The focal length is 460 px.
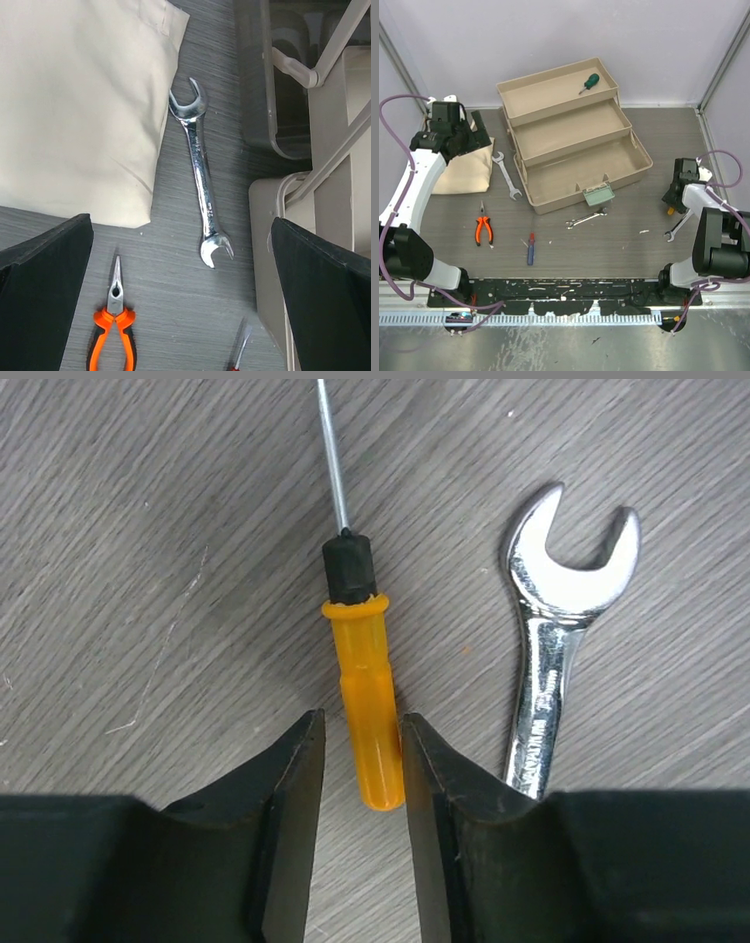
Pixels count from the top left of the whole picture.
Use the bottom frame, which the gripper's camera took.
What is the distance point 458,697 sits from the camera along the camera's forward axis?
15.3cm

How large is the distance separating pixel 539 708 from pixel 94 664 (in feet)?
0.483

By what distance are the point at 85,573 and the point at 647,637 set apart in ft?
0.580

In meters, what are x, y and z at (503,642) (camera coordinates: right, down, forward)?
(0.043, -0.008, 0.146)

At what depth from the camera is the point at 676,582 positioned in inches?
5.42

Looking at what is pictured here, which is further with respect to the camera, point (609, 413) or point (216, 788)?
point (609, 413)

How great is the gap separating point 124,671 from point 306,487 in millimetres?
85

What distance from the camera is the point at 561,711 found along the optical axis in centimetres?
15.3

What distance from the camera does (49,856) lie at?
0.032m

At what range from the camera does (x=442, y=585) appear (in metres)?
0.140

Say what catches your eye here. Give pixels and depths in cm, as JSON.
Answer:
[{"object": "silver wrench", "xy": [557, 639], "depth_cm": 13.9}, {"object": "screwdriver", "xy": [365, 684], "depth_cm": 13.5}]

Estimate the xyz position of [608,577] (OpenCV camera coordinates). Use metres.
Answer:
(0.068, -0.026, 0.131)

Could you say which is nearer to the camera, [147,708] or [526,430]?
[526,430]

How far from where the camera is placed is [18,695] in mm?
157

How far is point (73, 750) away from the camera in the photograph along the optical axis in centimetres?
16.4

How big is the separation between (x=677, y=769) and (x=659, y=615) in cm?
5.7

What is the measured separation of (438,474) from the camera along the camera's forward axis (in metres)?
0.130
